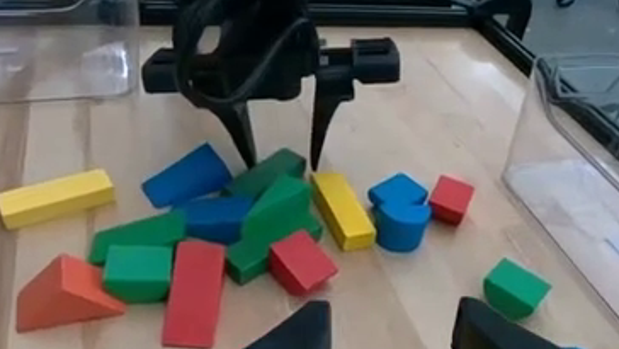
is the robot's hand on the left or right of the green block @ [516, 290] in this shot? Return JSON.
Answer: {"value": "left"}
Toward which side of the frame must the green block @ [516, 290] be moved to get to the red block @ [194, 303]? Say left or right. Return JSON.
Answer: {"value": "left"}
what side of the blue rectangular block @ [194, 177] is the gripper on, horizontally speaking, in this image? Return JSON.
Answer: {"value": "right"}
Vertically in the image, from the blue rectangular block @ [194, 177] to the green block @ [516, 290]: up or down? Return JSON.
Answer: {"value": "down"}
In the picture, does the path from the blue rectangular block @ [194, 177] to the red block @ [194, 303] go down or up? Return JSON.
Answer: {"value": "down"}
